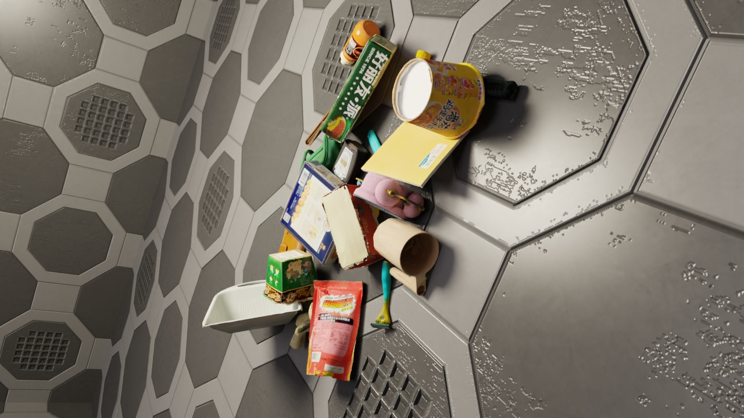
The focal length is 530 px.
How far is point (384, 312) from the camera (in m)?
1.041
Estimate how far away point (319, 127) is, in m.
1.352
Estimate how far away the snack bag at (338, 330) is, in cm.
113.9
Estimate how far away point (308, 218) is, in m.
1.230
